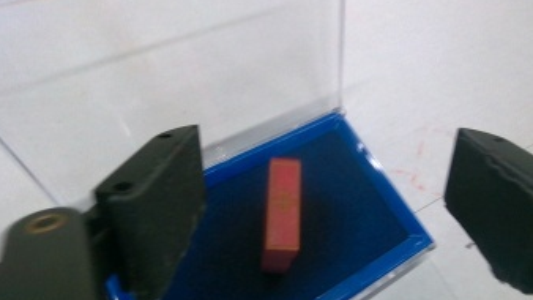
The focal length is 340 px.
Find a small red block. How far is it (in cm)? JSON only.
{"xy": [283, 213], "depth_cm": 11.6}
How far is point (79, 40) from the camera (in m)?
0.197
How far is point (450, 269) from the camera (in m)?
0.173
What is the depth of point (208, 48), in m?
0.209
